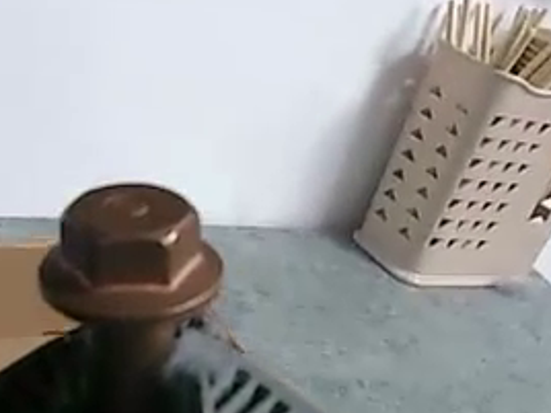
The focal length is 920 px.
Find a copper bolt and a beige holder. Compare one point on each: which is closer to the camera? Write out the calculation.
Copper bolt: at (132, 268), depth ≈ 10.3 cm
Beige holder: at (494, 155), depth ≈ 59.4 cm
Compare the depths: 10.3 < 59.4
Closer to the camera: copper bolt
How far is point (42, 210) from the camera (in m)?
0.549
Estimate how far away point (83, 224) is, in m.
0.103
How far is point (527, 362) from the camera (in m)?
0.576
